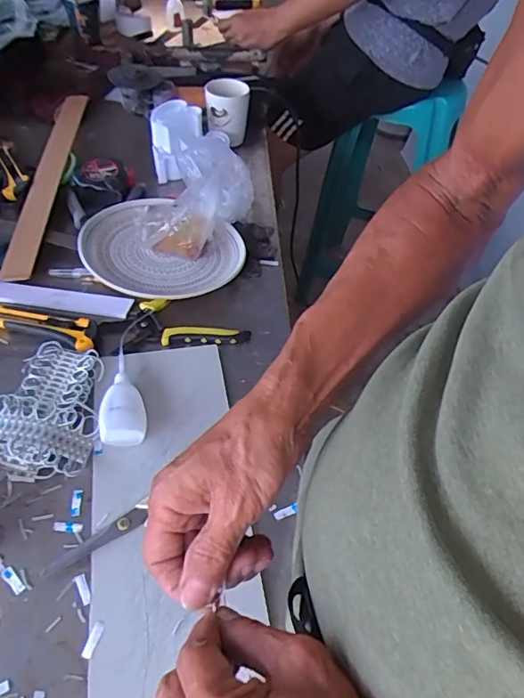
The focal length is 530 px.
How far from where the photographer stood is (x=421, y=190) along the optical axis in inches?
15.46

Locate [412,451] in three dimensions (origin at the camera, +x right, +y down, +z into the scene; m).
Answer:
(0.068, 0.046, 0.237)

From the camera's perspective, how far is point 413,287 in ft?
1.25

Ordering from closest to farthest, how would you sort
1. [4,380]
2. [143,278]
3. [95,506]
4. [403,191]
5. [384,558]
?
1. [384,558]
2. [403,191]
3. [95,506]
4. [4,380]
5. [143,278]

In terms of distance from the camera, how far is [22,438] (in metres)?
0.49

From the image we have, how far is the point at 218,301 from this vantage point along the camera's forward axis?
662 mm

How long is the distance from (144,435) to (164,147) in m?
0.50

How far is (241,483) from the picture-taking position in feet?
0.96

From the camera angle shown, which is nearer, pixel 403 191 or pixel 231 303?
pixel 403 191

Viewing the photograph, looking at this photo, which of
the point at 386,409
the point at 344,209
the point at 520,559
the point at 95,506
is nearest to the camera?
the point at 520,559

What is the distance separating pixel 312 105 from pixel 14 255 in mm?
868

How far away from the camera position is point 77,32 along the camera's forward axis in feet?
3.59

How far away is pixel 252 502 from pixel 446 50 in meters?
1.25

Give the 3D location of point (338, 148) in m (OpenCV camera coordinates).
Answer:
(0.205, -0.542, 1.420)

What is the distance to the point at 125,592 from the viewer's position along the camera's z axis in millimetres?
428

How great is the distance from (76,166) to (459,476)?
0.74m

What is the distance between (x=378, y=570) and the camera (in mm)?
240

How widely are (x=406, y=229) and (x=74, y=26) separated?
3.447 feet

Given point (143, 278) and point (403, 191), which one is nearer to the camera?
point (403, 191)

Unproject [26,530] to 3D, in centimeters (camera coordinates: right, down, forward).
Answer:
(-20.8, 16.0, 46.4)

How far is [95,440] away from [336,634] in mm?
333

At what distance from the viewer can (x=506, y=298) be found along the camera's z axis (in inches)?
10.76

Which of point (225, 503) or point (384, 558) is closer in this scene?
point (384, 558)
